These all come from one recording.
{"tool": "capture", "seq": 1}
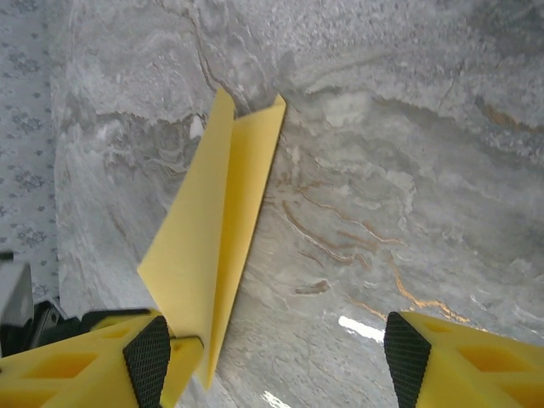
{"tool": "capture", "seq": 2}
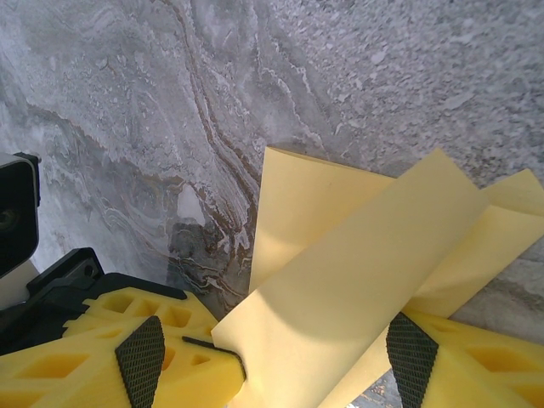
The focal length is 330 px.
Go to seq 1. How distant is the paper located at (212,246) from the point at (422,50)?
138 mm
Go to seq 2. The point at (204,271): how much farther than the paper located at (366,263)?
69 mm
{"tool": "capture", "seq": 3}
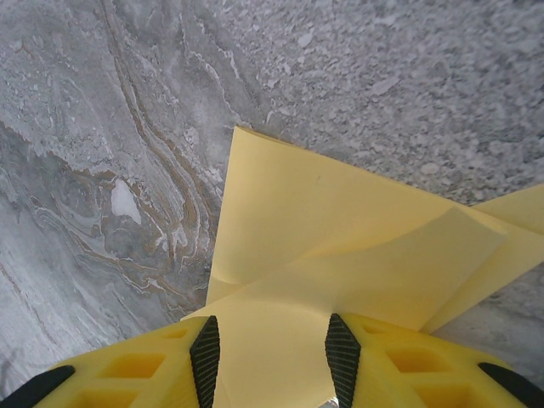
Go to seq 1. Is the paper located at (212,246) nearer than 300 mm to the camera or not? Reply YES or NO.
YES
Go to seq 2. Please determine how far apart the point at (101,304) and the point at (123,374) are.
70 mm
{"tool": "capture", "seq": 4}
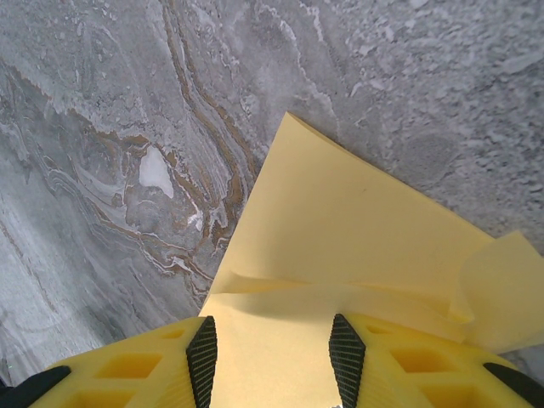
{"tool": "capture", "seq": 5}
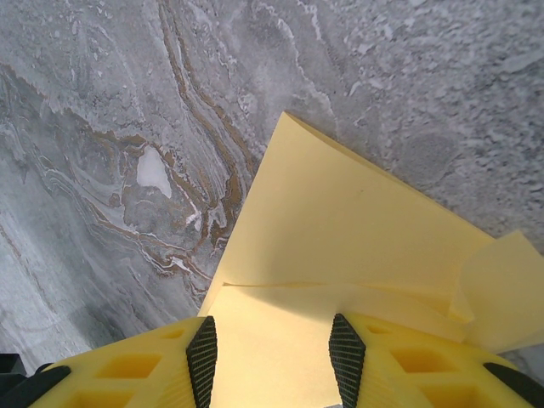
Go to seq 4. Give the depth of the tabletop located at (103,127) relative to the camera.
144 mm
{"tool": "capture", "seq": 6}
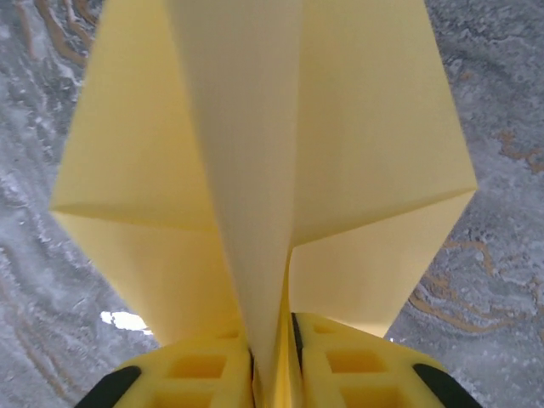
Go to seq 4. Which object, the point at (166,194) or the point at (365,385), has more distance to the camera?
the point at (166,194)
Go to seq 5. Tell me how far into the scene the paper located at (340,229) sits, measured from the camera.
85 mm
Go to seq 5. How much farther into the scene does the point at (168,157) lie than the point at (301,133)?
34 mm
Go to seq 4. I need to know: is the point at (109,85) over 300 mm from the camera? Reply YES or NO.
NO
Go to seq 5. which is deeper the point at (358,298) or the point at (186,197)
the point at (186,197)
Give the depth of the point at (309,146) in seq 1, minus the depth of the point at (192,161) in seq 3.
60 mm
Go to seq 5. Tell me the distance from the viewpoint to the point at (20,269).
248 mm
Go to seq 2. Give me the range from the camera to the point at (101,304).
132 mm
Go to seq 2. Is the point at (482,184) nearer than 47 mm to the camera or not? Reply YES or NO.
NO
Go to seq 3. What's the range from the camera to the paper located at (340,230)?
86 mm
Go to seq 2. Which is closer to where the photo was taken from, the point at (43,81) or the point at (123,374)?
the point at (123,374)
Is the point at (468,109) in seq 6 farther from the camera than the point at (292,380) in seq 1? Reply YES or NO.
NO
